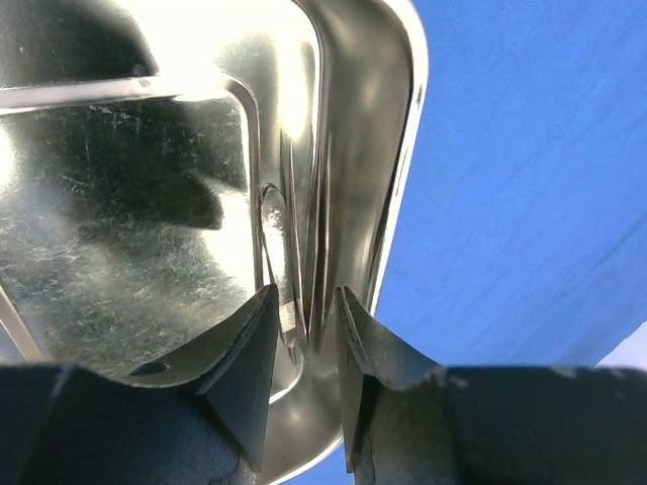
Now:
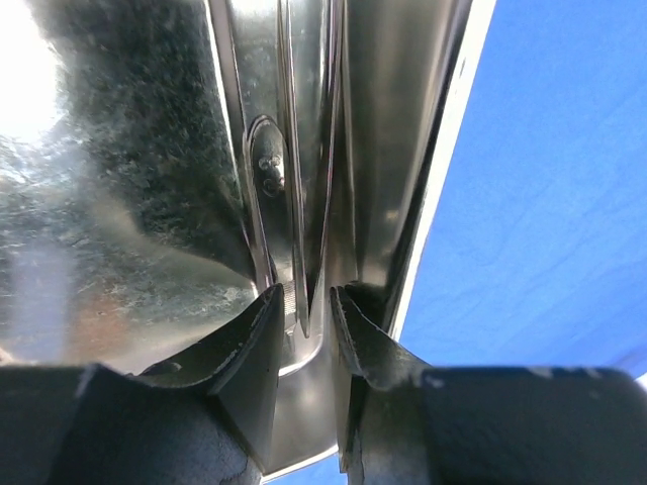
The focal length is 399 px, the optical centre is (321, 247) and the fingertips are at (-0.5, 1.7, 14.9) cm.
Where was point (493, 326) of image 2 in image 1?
[445, 348]
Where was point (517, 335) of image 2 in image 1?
[462, 355]
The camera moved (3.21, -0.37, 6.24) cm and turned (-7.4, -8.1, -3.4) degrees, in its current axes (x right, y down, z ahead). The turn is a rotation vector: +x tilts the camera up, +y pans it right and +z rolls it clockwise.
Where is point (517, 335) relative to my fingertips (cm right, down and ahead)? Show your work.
In image 1: (462, 355)
Lens distortion: small
Corrected for the turn = (462, 355) rotated by (7.4, 8.1, 3.4) degrees = (519, 316)
Parallax in y = 316 − 335 = -19 px
Pixels from centre = 316 − 247 = 69 px
Depth = (focal length × move down − pixels from centre × move ahead) ÷ parallax = (399 × (-0.37) − 69 × 6.24) ÷ (-19) = (-147.63 − 430.56) ÷ (-19) = -578.19 ÷ (-19) = 30.4 cm
Right of the camera ≈ 15.1 cm
Down from the camera ≈ 6.9 cm
From the fingertips = (right, down, depth) − fingertips = (15.1, 6.9, 30.4) − (-0.5, 1.7, 14.9) = (15.6, 5.2, 15.5) cm
Between the fingers? no
